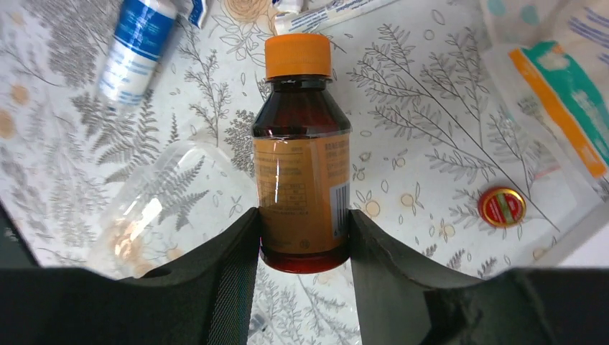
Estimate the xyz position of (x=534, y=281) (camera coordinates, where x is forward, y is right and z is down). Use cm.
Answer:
(3.2, 2.4, 1.1)

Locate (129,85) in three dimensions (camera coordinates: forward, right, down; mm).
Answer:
(231, -133, -68)

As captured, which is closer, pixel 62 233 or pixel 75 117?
pixel 75 117

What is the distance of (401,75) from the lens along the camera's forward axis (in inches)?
7.98

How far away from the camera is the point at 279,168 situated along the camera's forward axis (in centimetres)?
12.4

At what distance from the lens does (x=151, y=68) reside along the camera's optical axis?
0.234 m

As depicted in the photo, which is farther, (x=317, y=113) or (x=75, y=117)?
(x=75, y=117)

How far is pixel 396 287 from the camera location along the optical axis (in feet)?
0.226

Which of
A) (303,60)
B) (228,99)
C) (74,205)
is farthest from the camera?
(74,205)

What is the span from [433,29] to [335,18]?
63mm

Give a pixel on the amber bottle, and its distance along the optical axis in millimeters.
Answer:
(303,165), 122 millimeters

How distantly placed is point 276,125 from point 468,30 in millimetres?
147

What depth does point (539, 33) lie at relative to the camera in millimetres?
177

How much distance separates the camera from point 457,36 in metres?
0.191

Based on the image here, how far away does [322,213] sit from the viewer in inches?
5.00

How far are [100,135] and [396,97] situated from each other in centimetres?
25.5

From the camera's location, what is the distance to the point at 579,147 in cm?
15.5

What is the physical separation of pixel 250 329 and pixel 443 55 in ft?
0.833
